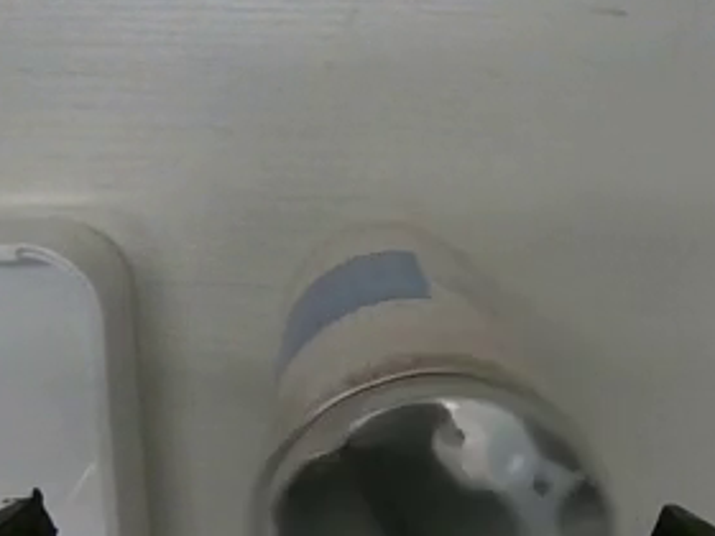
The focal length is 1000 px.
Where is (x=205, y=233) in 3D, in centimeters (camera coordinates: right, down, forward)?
(-4.3, -0.9, 29.2)

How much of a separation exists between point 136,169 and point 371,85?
0.07 meters

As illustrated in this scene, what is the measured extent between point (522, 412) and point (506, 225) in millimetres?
153

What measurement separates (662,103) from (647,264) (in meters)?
0.05

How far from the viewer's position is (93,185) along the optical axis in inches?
11.35

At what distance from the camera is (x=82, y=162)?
0.941 feet

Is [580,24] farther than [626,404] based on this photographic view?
No

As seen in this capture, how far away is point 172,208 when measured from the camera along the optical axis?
290 millimetres

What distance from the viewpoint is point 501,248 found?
0.29 meters

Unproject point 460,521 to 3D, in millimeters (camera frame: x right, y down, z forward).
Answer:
(16, 38, 146)

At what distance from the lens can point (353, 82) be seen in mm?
284

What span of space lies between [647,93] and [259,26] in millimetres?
109

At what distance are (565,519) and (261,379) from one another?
0.16m

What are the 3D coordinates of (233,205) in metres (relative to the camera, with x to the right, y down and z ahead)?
(-0.035, -0.017, 0.290)

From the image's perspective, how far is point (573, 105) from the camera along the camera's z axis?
0.941 feet

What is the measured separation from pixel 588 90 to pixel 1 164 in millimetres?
164

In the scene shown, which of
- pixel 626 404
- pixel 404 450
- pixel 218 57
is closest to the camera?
pixel 404 450

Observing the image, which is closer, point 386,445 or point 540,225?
point 386,445

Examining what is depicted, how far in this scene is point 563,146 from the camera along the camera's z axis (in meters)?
0.29

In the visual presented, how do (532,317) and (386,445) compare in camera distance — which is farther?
(532,317)

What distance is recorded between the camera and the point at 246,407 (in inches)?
11.87

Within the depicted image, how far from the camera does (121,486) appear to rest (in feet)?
0.90

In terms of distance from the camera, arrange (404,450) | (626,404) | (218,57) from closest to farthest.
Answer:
1. (404,450)
2. (218,57)
3. (626,404)
